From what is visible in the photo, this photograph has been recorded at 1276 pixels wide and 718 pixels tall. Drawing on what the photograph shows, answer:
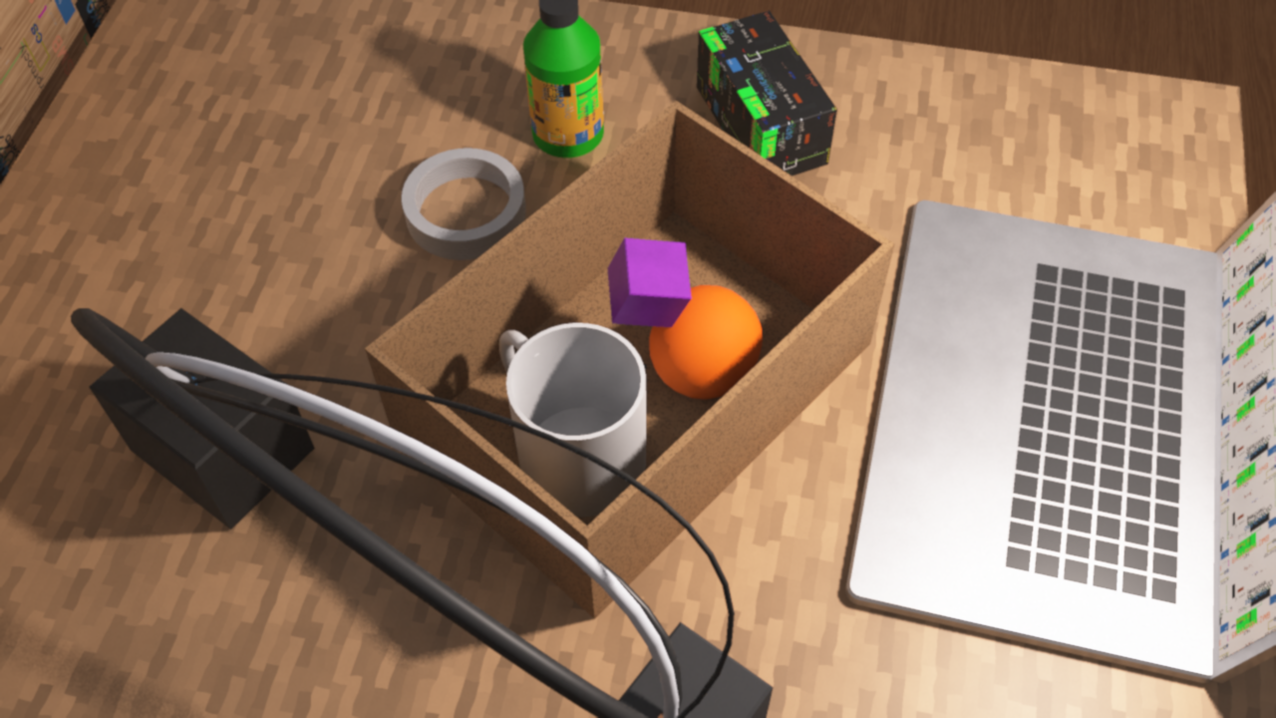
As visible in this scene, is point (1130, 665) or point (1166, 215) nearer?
point (1130, 665)

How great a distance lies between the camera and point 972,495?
2.985ft

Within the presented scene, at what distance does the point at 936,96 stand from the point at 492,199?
1.289 feet

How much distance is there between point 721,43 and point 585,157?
0.145m

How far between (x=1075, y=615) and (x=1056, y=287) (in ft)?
0.880

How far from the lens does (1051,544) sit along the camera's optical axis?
0.887 m

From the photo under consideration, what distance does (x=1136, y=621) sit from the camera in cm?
85.8

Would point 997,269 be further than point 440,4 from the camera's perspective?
No

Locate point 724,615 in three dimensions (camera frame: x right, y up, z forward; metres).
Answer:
(0.057, -0.170, 0.875)

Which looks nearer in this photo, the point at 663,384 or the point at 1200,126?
the point at 663,384

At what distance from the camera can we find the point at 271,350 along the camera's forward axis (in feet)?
3.270

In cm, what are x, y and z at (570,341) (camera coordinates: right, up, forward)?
(-4.5, 1.2, 88.7)

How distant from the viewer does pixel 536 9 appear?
120.4 cm

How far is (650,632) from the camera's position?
2.129ft

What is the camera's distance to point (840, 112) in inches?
44.44

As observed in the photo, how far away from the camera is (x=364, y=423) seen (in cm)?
61.4

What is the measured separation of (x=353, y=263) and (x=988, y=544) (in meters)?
0.525
